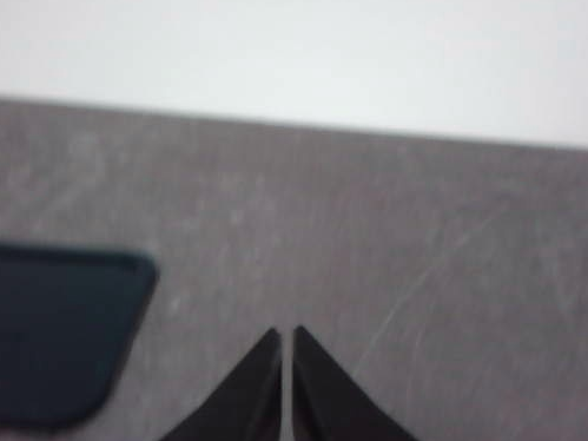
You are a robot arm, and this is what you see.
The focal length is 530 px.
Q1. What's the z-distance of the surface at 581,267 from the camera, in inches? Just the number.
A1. 18.8

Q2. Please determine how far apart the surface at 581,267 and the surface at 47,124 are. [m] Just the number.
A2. 0.598

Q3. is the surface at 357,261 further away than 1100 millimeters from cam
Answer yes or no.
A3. no

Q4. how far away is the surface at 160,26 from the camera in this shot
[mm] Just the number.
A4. 673

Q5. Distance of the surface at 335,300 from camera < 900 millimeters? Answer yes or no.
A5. yes

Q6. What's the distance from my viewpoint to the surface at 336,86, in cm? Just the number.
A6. 70.2

